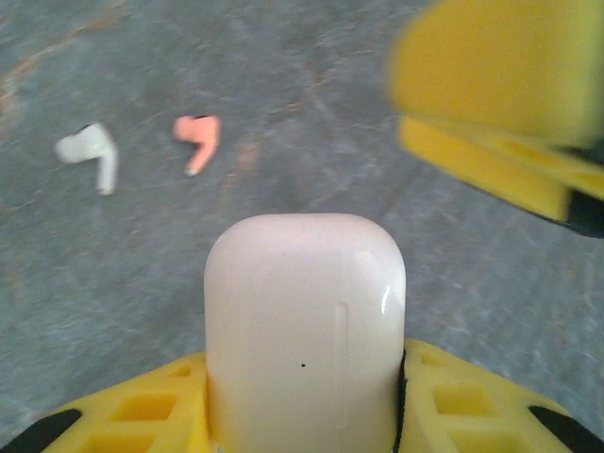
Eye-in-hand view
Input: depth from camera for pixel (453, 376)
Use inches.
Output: 2.8 in
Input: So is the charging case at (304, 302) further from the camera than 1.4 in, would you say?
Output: Yes
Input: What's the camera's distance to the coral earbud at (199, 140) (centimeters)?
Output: 19.3 cm
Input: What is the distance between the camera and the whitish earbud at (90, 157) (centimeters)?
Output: 17.1 cm
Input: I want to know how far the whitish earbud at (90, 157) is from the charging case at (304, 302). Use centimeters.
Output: 14.8 cm
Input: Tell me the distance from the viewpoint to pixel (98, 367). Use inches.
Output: 6.6 in
